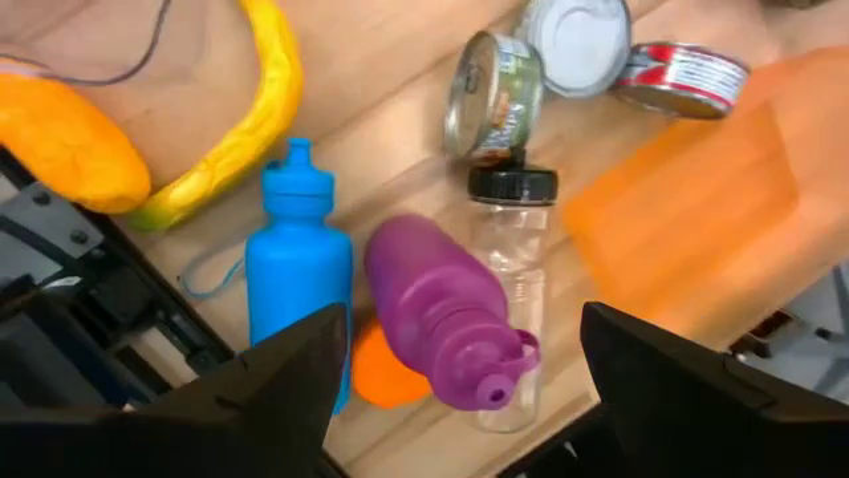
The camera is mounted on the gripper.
If the cap seen at 508,185 is pushed straight away from the blue bottle seen at 299,252, which way does the cap seen at 508,185 slide in the image, right or left?
right
If the gripper shifted slightly left, as seen from its camera, would its distance to the cap seen at 508,185 become larger or smaller?
larger
Suppose I flip the picture like a mirror. Where does the blue bottle seen at 299,252 land relative to the purple bottle seen at 441,300: right or left?
right
